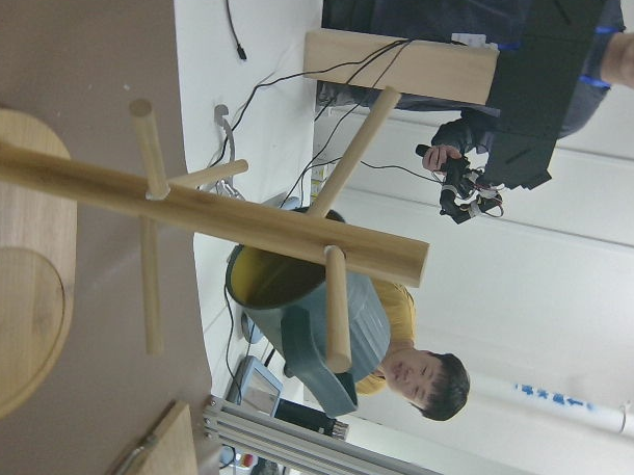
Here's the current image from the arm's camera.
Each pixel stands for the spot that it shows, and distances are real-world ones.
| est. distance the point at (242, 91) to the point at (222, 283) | 36 cm. |
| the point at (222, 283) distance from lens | 93 cm. |
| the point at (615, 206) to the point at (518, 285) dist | 61 cm. |
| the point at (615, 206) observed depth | 221 cm. |
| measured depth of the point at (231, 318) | 100 cm. |
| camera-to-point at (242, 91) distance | 83 cm. |
